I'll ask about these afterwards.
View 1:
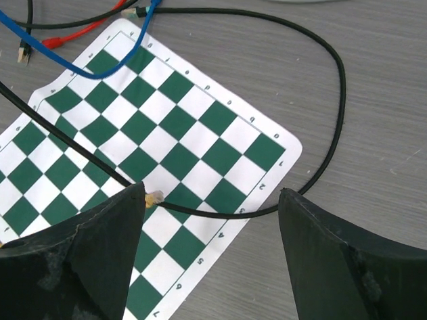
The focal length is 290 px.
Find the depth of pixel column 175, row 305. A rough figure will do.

324mm

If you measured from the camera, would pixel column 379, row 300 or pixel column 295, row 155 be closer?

pixel column 379, row 300

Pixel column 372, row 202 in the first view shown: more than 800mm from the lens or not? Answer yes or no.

no

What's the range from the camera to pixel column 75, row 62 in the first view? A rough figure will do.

424mm

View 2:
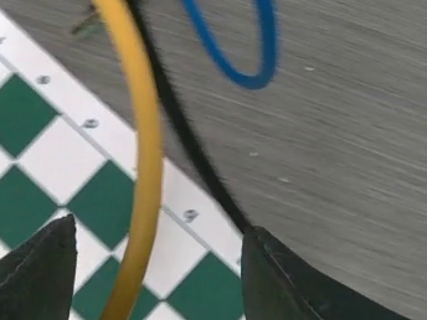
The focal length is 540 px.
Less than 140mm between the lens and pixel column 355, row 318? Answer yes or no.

yes

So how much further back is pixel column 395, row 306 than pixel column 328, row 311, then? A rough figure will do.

207mm

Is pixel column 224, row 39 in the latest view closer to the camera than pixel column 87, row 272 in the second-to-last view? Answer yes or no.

no

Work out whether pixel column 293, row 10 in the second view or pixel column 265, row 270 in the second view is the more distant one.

pixel column 293, row 10 in the second view

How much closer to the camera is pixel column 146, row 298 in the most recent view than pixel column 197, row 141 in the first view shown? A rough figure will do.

88mm

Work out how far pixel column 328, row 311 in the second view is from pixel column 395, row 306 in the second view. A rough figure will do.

228mm

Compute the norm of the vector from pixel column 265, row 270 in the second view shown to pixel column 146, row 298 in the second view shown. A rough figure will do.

186mm

